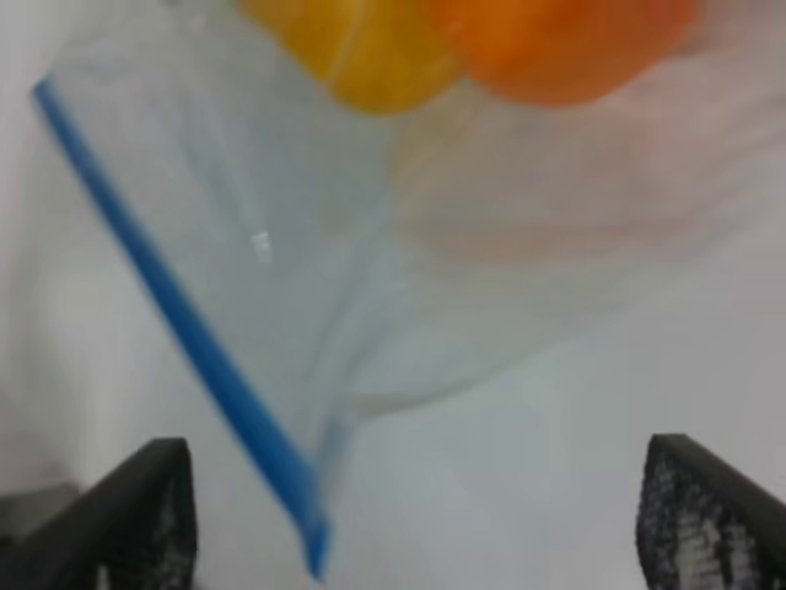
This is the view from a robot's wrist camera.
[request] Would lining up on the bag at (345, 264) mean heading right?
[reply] Nope
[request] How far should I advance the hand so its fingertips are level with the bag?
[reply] ~0.189 meters
